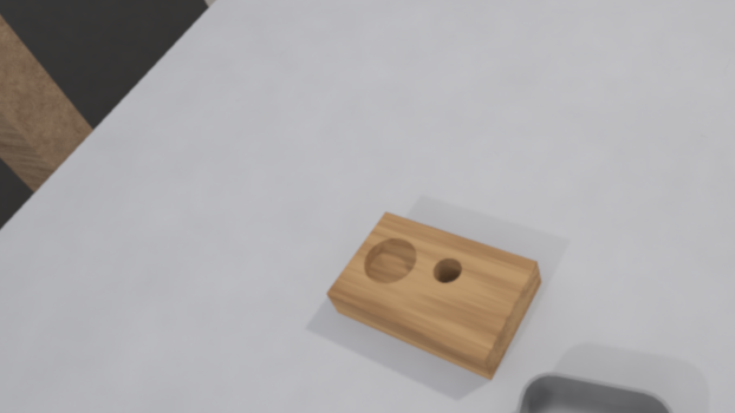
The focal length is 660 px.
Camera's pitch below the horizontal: 46 deg
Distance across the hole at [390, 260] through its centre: 1.1 inches
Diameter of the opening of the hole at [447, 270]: 0.6 inches
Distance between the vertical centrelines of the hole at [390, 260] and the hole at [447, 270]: 1.2 inches
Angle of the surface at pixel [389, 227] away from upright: 90 deg
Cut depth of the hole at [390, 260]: 0.3 inches
